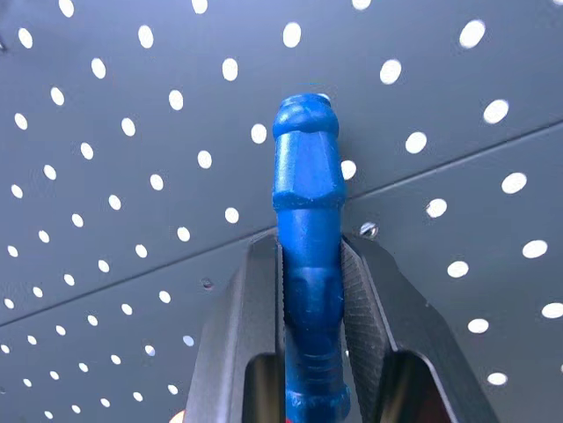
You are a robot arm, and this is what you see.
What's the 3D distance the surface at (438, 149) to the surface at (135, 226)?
Approximately 5.0 inches
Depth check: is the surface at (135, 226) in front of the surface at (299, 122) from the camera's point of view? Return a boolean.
False
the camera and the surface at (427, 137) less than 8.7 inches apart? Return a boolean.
True
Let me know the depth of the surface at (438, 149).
Approximately 4.6 inches
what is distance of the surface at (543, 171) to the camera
Approximately 4.3 inches
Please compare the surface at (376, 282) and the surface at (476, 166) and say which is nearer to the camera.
The surface at (376, 282)
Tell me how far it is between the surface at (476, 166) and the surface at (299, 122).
Approximately 2.6 inches
